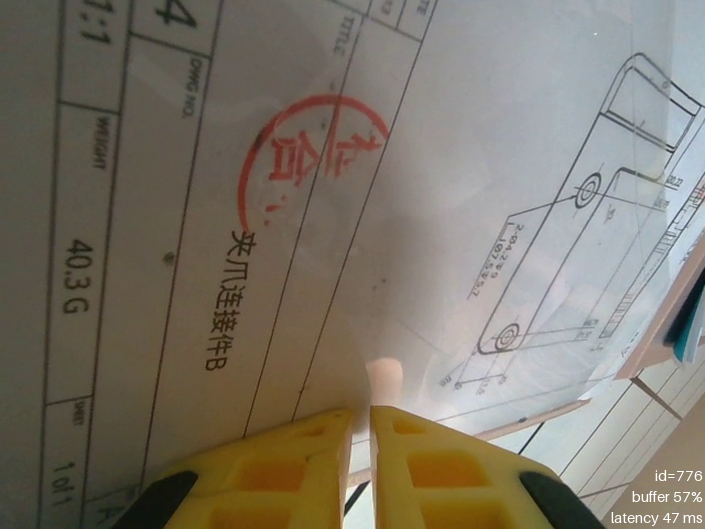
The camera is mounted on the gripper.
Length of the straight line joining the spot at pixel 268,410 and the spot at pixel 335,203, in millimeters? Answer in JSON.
{"answer_mm": 40}
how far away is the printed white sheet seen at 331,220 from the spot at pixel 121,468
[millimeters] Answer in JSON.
{"answer_mm": 50}
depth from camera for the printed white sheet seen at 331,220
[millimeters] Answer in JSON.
{"answer_mm": 70}
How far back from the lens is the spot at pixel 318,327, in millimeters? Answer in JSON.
{"answer_mm": 78}
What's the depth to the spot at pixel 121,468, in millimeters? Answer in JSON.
{"answer_mm": 65}
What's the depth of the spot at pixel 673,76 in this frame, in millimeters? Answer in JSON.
{"answer_mm": 103}
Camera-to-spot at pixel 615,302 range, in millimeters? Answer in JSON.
{"answer_mm": 145}
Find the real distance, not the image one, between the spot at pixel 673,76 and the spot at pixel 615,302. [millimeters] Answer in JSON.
{"answer_mm": 72}
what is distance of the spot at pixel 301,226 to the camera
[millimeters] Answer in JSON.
{"answer_mm": 67}
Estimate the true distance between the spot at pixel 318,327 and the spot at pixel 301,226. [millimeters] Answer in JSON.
{"answer_mm": 20}
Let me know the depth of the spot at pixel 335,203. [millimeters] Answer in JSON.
{"answer_mm": 69}
